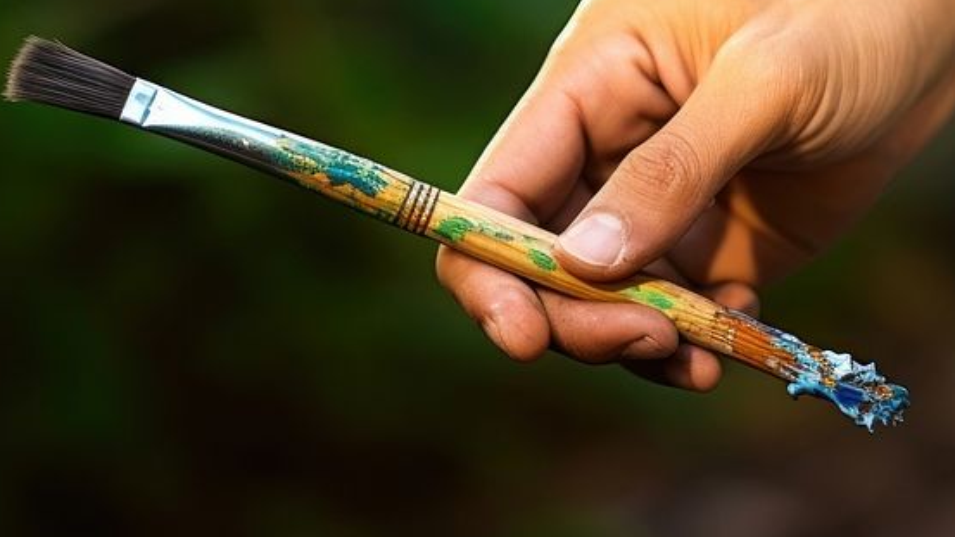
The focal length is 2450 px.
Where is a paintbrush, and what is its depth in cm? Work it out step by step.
Location: (437, 218)
Edges: (16, 59), (900, 404)
Size in the image = sqrt((900 - 16)**2 + (404 - 59)**2) = 949 px
Real size ~ 21.5 cm
Distance from the camera = focal length * real size / size in the image = 2450 * 21.5 / 949 = 55.5 cm
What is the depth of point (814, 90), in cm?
58.3
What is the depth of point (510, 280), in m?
0.557
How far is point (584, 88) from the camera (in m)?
0.584
